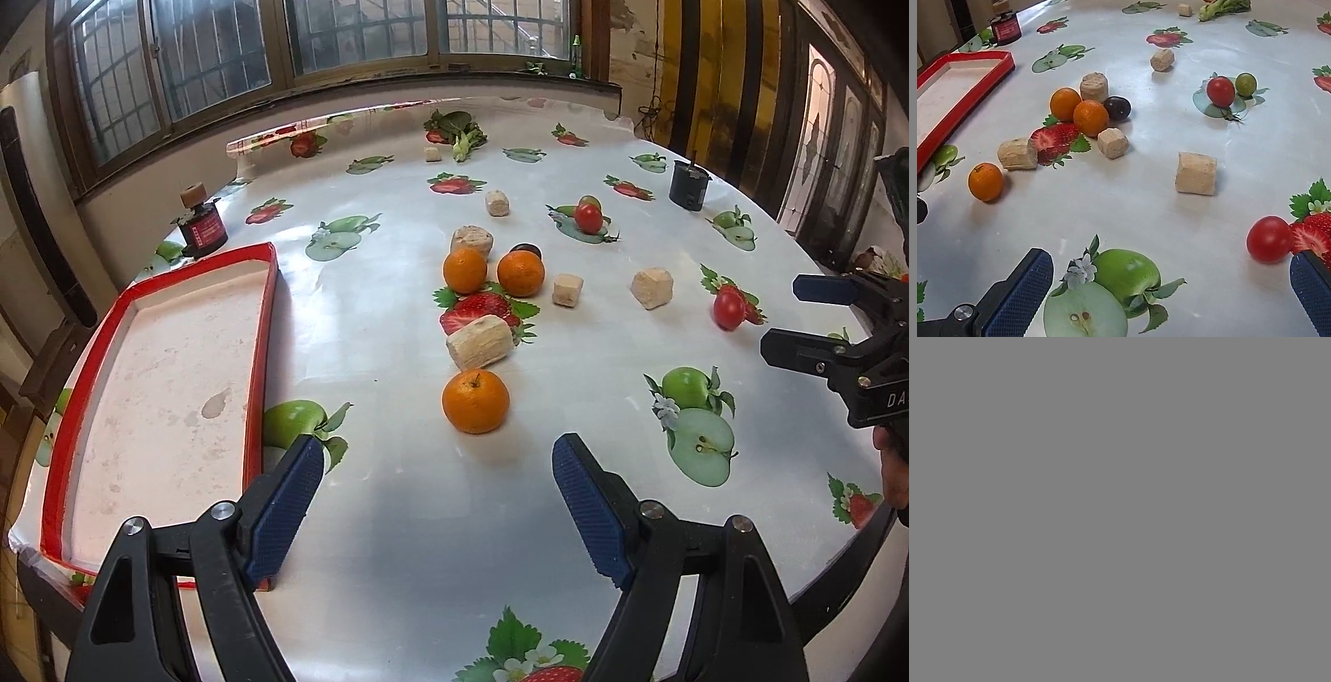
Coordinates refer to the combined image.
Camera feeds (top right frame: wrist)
### Does the camera see the spot at pixel x=1211, y=272 from a shorter distance than the dark plum at x=1116, y=107? Write 1 for yes and 0 for no.
1

### Is it the case that the spot at pixel x=1069, y=12 is closer to the camera than the leafy green vegetable at x=1225, y=0? Write 1 for yes and 0 for no.
0

### Which sits further from the lens, the red tomato at x=1269, y=239 or the spot at pixel x=1172, y=266? Answer in a sentence.
The spot at pixel x=1172, y=266, it's more distant.

